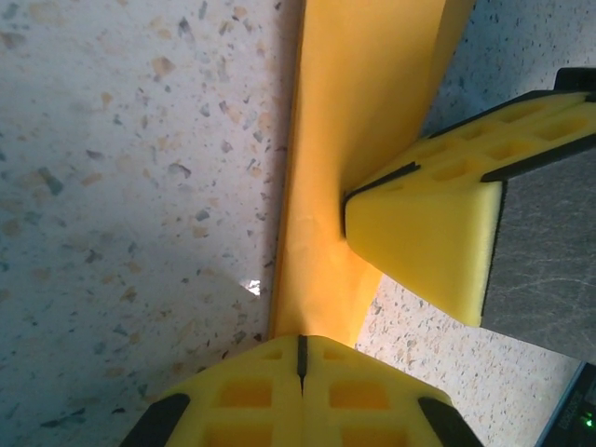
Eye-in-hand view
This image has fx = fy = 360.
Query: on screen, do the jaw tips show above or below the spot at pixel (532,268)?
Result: below
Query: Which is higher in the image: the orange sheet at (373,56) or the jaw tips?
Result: the orange sheet at (373,56)
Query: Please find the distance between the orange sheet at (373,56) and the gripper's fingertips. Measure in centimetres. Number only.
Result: 8.2
